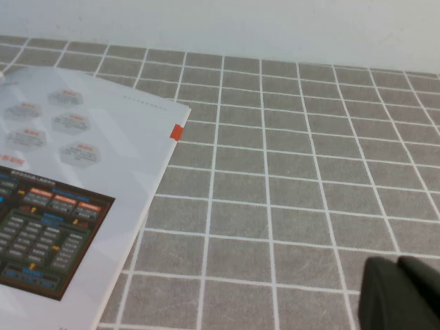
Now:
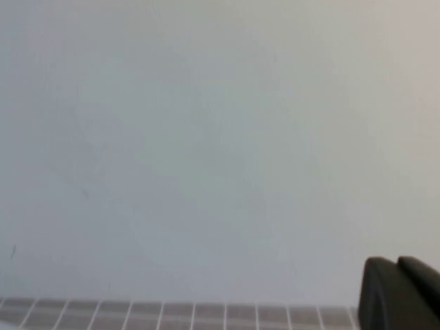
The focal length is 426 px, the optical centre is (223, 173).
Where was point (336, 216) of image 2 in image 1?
out of view
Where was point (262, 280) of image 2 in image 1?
[271, 15]
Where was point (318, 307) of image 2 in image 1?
[334, 57]
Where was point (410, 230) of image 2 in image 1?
out of view
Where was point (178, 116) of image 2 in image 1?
out of view
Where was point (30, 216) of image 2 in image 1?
out of view
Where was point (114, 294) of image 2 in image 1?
[86, 26]
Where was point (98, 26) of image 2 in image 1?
out of view
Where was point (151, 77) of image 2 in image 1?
out of view
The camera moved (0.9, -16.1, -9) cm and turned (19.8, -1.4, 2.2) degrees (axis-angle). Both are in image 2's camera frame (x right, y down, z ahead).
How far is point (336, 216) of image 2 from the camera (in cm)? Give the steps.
In image 1: out of view, so can't triangulate
Depth ≈ 57.2 cm
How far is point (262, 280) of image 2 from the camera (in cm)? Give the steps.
In image 1: (271, 15)
Lens distortion: small
Corrected for the turn = (271, 15) rotated by (-19.8, 1.4, -2.2) degrees = (275, 167)
Shift in y = 167 - 280 = -113 px
Pixels from centre = 167 - 173 = -6 px
Depth = (focal length · move down - pixels from centre · move ahead) / shift = (426 · (-16.1) - (-6) · (-9)) / (-113) = (-6858.6 - 54) / (-113) = -6912.6 / (-113) = 61.2 cm
